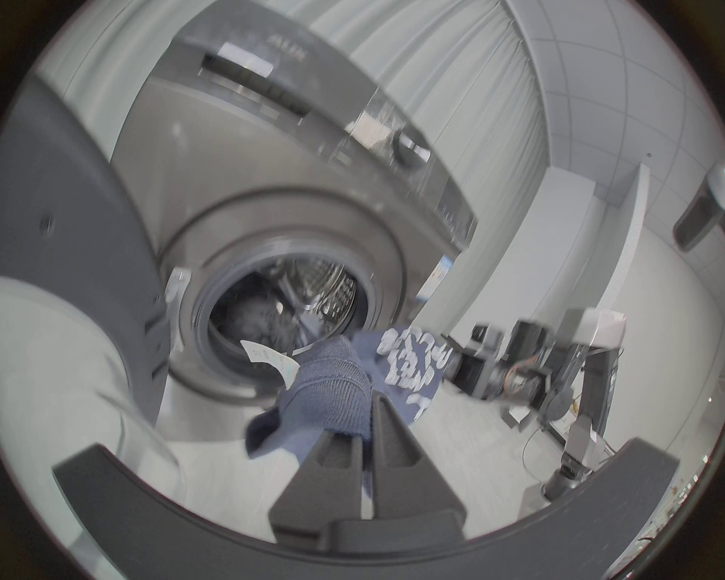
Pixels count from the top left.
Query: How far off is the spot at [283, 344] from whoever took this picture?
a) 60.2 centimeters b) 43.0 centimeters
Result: b
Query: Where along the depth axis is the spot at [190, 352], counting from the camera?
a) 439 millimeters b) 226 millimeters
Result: b
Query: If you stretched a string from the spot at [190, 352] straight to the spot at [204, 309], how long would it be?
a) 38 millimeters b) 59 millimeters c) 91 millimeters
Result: c
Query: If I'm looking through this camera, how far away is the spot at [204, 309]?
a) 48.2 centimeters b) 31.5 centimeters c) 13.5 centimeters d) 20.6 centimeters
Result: d
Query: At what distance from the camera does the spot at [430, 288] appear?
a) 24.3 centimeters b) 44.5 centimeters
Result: b
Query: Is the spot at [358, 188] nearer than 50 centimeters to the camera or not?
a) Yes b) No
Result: a
